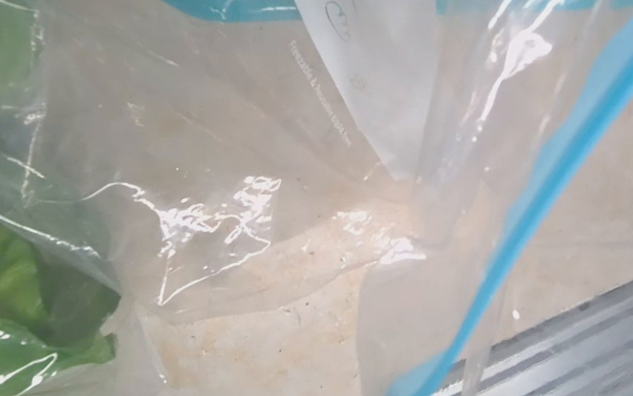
Prompt: Depth ordering question: the surface at (291,297) in front of the surface at (562,347) relative to the camera? Write 1 for yes and 0 for no.
Response: 1

Prompt: Please report the distance between the lens and the surface at (171,349).
Response: 31.8 cm

Prompt: Out of the surface at (261,295) and the surface at (596,206), which one is the farther away?
Response: the surface at (596,206)

Prompt: please estimate depth for the surface at (565,266)
Response: 38.7 cm

Prompt: How far apart, point to point, are the surface at (261,295) and the surface at (596,206)?
Response: 26.8 cm

Prompt: Can you tell how far the surface at (378,292) is from the camera?
Response: 34.8 cm

Prompt: Give the 3D distance separating the surface at (562,347) and the surface at (171,349).
Response: 30.3 cm

